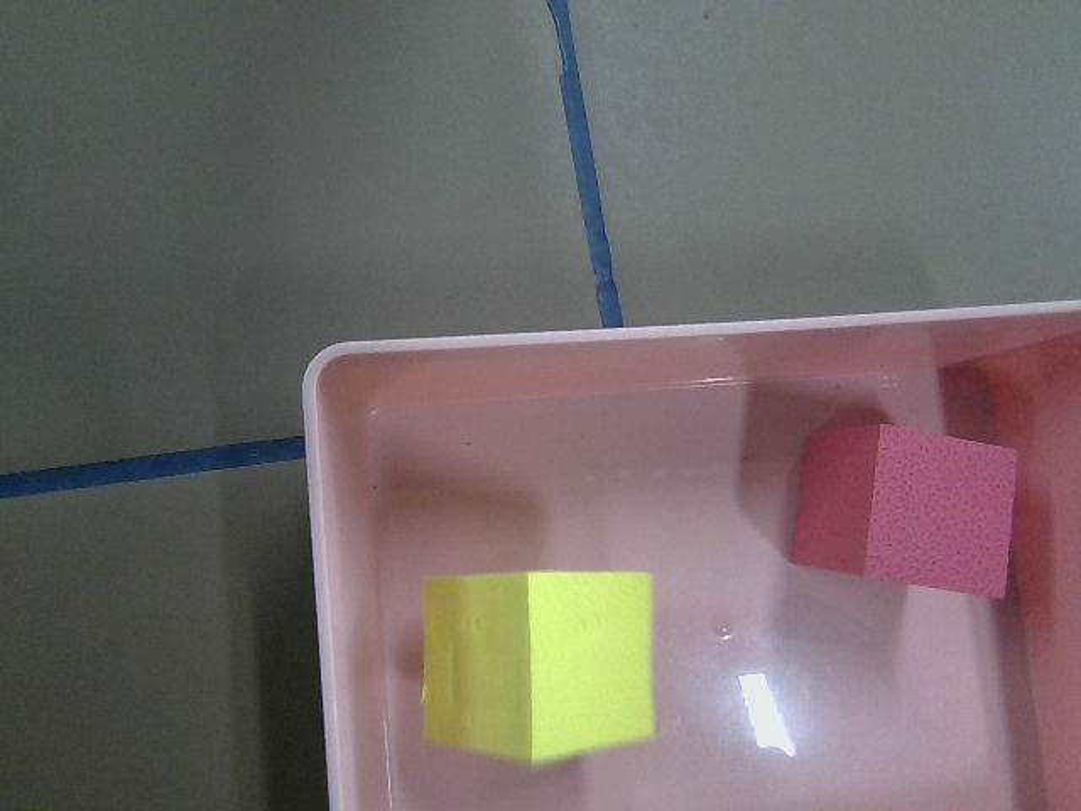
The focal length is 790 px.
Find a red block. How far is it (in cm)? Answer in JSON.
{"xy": [906, 506], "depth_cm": 31.1}
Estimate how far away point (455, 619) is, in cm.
29.1
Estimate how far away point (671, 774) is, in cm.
34.9
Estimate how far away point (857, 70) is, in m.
0.400
